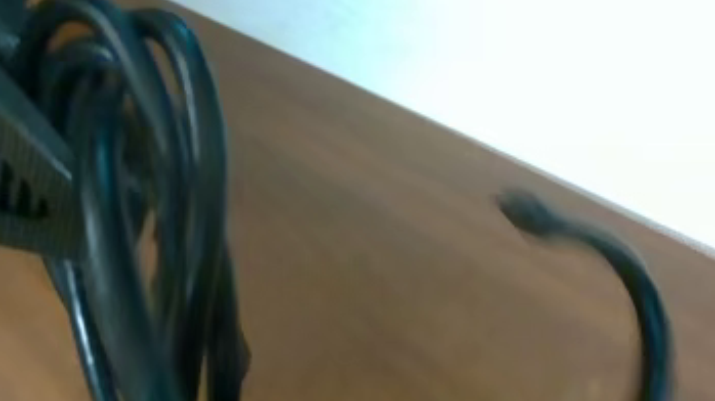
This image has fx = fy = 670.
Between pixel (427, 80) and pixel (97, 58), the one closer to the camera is pixel (97, 58).
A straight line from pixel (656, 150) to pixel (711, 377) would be 19.3 centimetres long.
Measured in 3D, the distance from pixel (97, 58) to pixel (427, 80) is 64.0 centimetres.
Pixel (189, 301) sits 10.3 centimetres from the camera.
